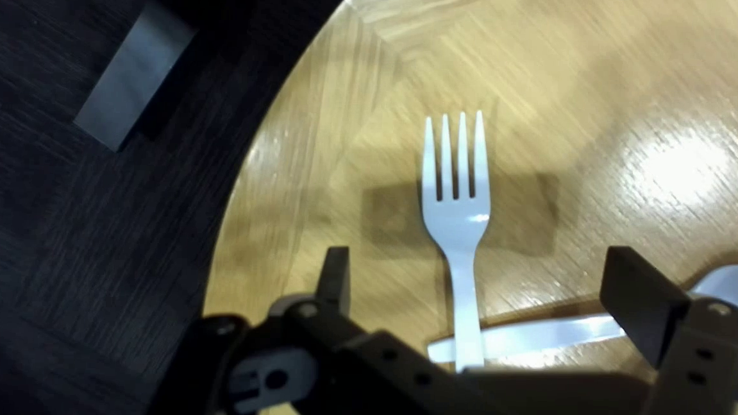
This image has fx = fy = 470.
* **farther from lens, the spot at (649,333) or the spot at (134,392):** the spot at (134,392)
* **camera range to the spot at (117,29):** 0.67 m
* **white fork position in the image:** (456,219)
